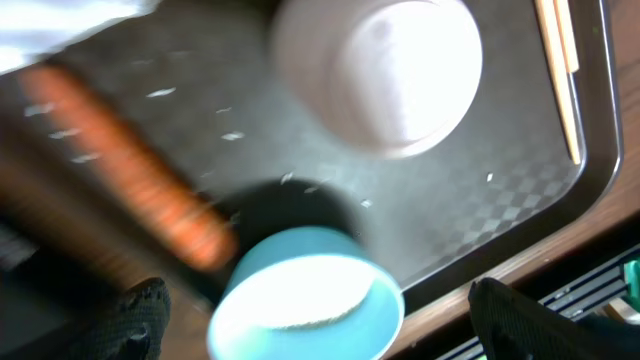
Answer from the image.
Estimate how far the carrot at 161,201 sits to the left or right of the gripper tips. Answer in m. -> left by 0.084m
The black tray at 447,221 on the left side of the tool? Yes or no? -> no
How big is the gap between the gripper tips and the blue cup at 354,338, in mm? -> 169mm
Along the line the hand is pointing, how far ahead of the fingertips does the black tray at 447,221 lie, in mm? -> 130mm
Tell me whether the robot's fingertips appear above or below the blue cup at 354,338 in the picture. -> above
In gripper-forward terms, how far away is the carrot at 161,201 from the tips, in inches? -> 3.0in
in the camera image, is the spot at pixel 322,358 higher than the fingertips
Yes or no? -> no
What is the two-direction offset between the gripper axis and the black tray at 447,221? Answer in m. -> right by 0.092m / down by 0.060m
